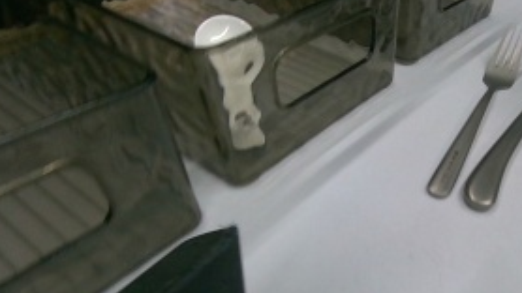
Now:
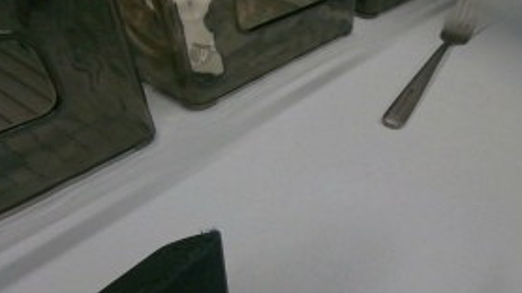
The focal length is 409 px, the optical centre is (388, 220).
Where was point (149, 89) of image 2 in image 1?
[194, 166]
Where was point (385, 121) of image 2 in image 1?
[430, 190]
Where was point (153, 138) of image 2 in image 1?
[199, 222]
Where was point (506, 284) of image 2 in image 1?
out of view
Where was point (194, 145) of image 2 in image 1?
[238, 226]
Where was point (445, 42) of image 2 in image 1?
[489, 88]
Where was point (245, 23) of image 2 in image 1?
[284, 99]
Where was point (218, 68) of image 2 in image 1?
[260, 141]
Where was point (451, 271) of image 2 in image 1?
out of view
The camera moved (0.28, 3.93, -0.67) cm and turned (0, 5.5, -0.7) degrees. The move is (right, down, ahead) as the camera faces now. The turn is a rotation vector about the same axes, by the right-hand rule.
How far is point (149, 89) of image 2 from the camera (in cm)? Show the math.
Same point in image 1: (194, 166)
Lens distortion: small
Corrected for the turn = (194, 166) rotated by (0, -5.5, 0.7) degrees = (144, 160)
Disparity in y = 160 - 89 = 71 px
Pixels from centre = 160 - 220 = -60 px
Depth = (focal length * move down - pixels from centre * move ahead) / disparity = (409 * 3.93 - (-60) * (-0.67)) / 71 = (1607.37 - 40.2) / 71 = 1567.17 / 71 = 22.1 cm
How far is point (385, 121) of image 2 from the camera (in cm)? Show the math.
Same point in image 1: (430, 190)
Lens distortion: small
Corrected for the turn = (430, 190) rotated by (0, -5.5, 0.7) degrees = (391, 190)
Disparity in y = 190 - 121 = 69 px
Pixels from centre = 190 - 220 = -30 px
Depth = (focal length * move down - pixels from centre * move ahead) / disparity = (409 * 3.93 - (-30) * (-0.67)) / 69 = (1607.37 - 20.1) / 69 = 1587.27 / 69 = 23.0 cm
